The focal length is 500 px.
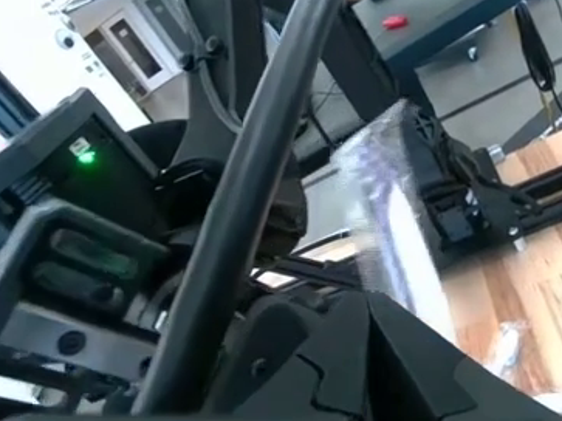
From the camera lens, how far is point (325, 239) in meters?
0.75

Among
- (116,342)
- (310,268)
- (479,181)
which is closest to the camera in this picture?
(116,342)

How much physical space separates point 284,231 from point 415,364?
18.8cm

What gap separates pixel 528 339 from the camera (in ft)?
1.44

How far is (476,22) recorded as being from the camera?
34.08 inches

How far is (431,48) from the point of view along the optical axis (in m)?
0.87

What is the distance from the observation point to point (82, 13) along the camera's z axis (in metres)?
4.47

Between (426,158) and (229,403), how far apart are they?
43.4 centimetres

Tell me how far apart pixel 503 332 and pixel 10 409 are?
16.96 inches

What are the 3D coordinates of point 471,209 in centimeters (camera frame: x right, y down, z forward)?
(21.4, -0.1, 54.8)

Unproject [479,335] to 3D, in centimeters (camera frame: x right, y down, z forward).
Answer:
(19.5, 12.2, 47.5)

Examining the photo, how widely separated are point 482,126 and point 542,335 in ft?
7.43

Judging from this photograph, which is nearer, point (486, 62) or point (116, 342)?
point (116, 342)

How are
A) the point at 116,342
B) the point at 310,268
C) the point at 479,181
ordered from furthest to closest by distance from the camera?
the point at 310,268 → the point at 479,181 → the point at 116,342

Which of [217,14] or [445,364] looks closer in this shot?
[445,364]

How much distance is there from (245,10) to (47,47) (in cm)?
422.2

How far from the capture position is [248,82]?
0.931 feet

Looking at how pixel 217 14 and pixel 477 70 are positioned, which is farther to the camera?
pixel 477 70

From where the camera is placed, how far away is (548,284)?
1.546 feet

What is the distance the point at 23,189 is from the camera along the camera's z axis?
0.17 metres

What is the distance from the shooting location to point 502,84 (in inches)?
107.14

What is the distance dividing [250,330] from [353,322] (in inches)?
1.86

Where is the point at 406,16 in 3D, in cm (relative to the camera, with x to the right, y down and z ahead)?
(25.1, -38.6, 99.2)
